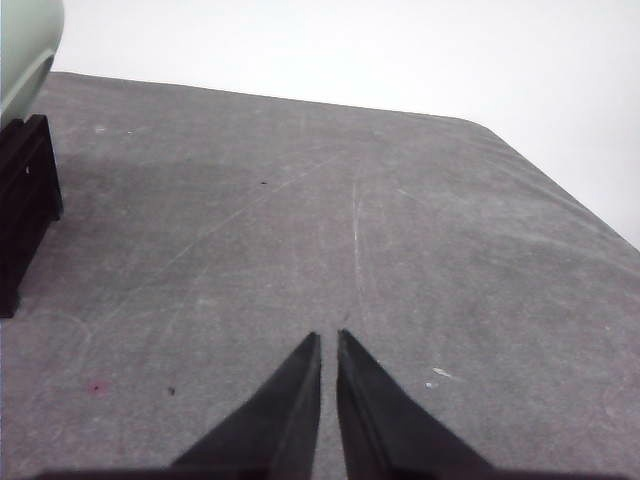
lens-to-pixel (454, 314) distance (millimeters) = 328
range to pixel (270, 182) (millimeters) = 453
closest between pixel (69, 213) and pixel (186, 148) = pixel (69, 213)
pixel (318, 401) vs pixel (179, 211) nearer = pixel (318, 401)
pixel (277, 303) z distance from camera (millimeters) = 306
